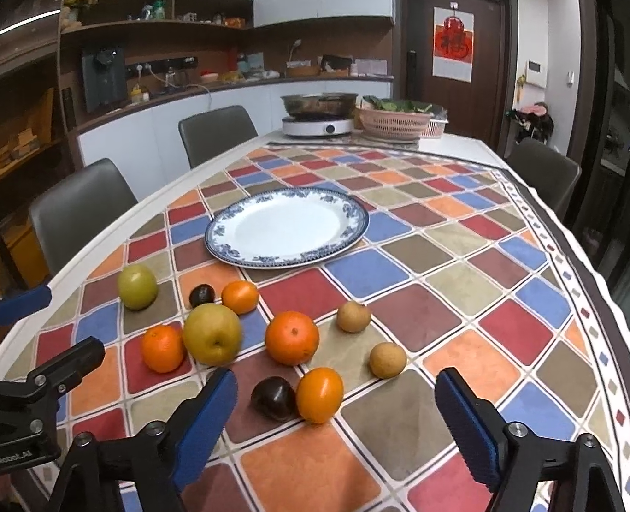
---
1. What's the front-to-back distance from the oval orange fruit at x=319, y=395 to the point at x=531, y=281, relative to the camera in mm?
Around 114 millimeters
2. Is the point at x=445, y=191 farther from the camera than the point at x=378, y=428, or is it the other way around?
The point at x=445, y=191
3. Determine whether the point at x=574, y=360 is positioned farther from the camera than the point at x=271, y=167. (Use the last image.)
No
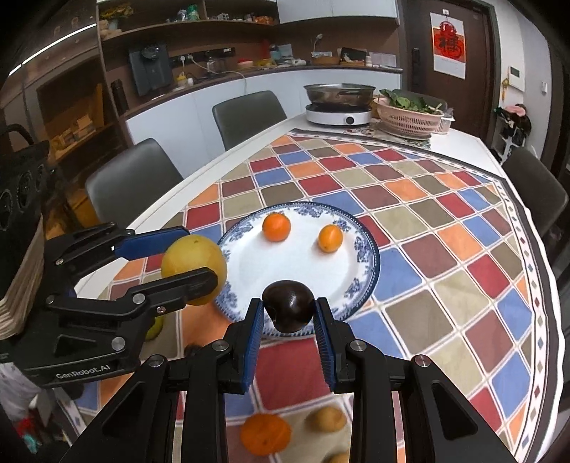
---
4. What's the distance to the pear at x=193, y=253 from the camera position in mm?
Around 127 millimeters
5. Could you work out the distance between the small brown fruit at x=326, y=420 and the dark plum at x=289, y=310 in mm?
Around 114 millimeters
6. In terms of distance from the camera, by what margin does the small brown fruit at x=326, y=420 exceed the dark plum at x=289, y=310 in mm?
Around 25 millimeters
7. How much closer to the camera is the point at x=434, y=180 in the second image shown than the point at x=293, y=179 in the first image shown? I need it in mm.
160 millimeters
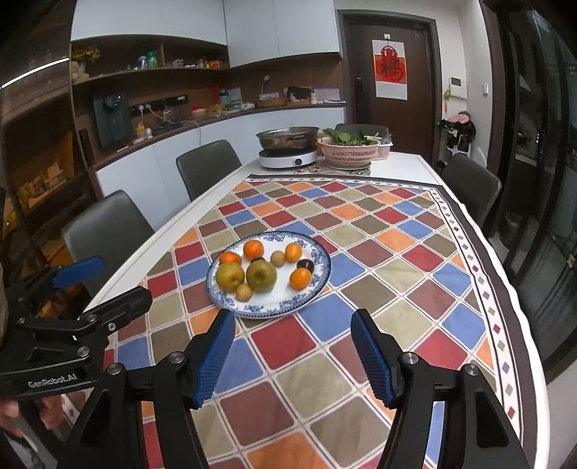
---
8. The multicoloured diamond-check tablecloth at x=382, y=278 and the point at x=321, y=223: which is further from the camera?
The point at x=321, y=223
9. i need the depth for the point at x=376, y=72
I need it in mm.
Around 1766 millimeters
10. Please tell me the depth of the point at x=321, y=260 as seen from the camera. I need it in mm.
Around 393 millimeters
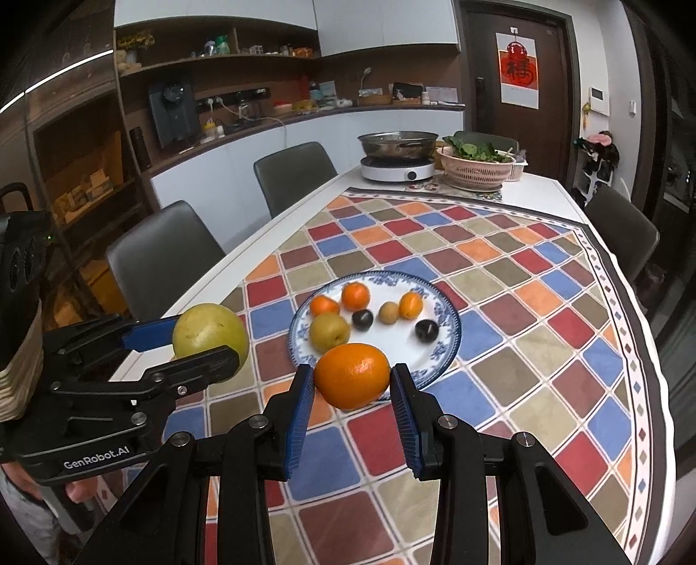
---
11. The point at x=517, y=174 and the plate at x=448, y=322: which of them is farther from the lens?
The point at x=517, y=174
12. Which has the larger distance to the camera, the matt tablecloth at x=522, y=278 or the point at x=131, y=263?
The point at x=131, y=263
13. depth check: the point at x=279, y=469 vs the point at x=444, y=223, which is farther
The point at x=444, y=223
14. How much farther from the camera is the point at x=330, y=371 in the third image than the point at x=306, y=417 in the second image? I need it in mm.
83 millimeters
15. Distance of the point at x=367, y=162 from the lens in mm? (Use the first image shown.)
Around 631 millimeters
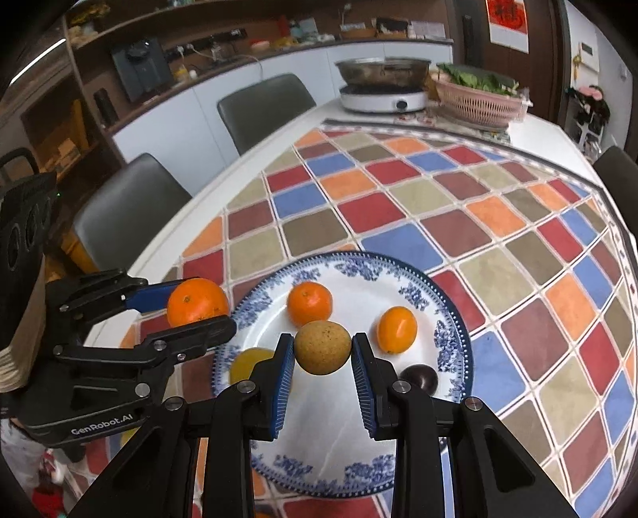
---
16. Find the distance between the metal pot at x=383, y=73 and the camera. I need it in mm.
Around 413 millimeters
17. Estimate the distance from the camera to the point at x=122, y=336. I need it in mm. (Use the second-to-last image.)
Around 121 millimeters
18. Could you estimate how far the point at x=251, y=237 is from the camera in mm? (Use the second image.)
Around 319 millimeters
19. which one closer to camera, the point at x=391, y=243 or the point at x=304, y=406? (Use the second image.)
The point at x=304, y=406
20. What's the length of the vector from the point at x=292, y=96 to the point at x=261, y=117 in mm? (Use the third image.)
Around 363 millimeters
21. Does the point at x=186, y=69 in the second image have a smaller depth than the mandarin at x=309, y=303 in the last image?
No
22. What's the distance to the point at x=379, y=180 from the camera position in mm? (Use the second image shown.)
Around 402 millimeters
